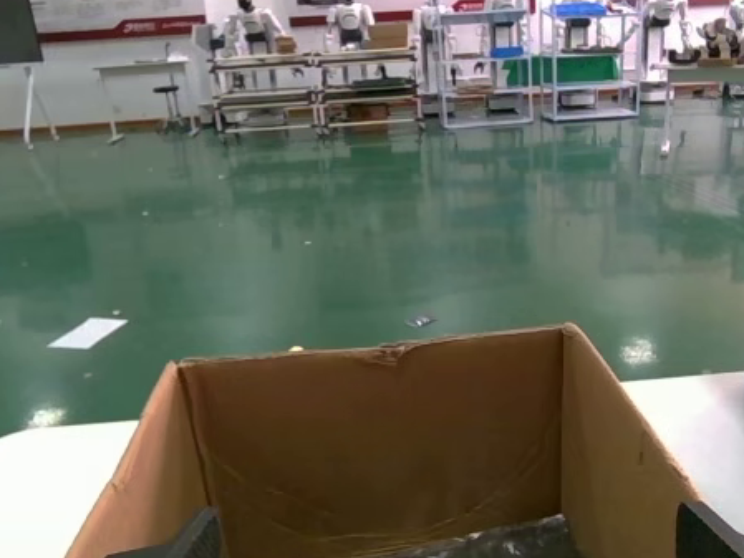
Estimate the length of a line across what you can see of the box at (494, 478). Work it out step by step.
Physical size: about 25.4 cm
Endpoints: (128, 449), (695, 494)
Size in the image = sqrt((695 - 128)^2 + (494 - 449)^2) = 569 px
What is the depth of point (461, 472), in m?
0.412
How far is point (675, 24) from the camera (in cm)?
601.7
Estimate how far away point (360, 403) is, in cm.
39.1
